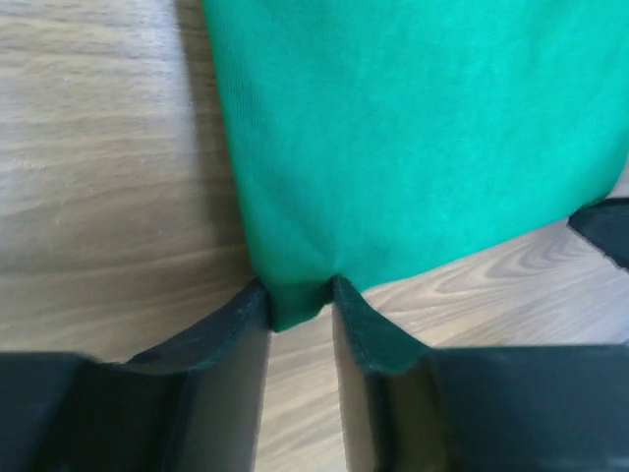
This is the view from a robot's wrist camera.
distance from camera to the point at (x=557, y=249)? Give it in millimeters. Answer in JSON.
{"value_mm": 285}
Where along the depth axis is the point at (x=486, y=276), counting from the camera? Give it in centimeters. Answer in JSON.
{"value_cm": 24.4}
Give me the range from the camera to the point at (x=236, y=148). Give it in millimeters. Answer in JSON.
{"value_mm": 119}
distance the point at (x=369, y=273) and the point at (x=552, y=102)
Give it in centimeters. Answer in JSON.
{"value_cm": 12.1}
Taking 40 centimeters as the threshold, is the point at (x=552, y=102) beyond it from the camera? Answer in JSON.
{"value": false}
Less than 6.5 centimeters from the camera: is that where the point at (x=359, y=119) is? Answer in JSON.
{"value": false}
